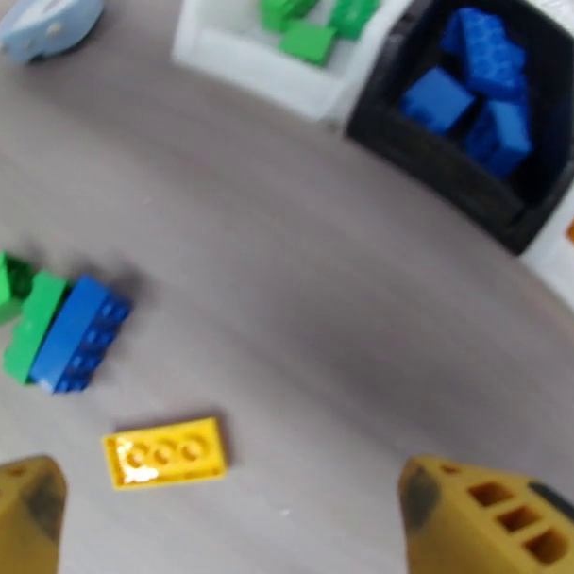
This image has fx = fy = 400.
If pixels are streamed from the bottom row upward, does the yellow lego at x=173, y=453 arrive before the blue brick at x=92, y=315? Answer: Yes
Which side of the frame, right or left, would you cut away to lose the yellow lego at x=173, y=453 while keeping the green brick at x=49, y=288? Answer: Right
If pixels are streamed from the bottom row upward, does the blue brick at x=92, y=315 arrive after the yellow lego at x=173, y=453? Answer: Yes
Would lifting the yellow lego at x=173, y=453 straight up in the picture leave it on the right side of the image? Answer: No
